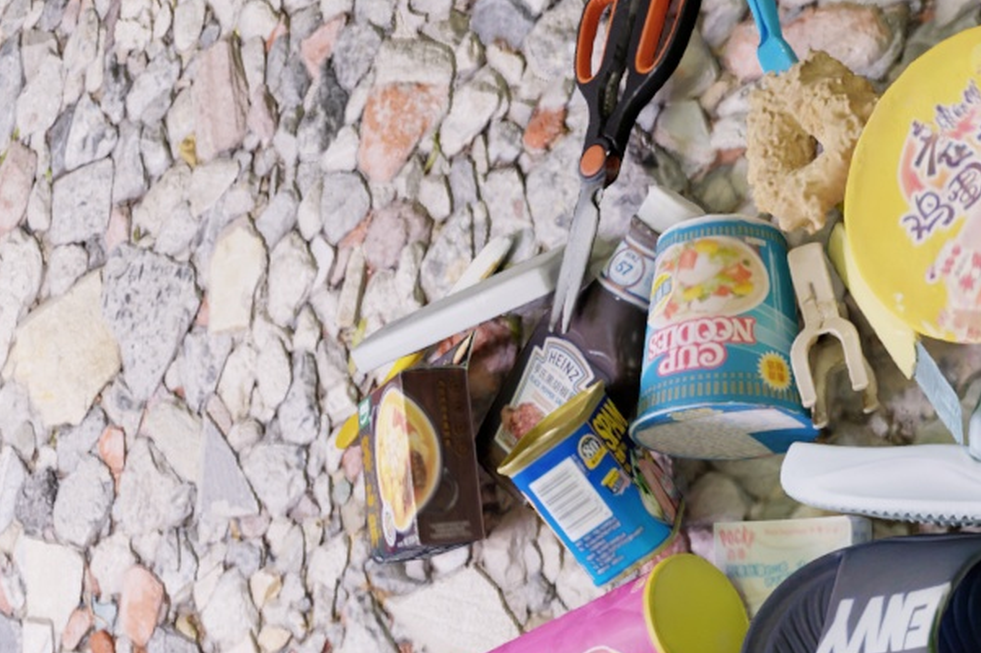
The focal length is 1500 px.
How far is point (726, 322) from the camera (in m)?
0.73
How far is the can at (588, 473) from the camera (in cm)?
79.3
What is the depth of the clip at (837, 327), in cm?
74.0
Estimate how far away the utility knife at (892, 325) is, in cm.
70.0
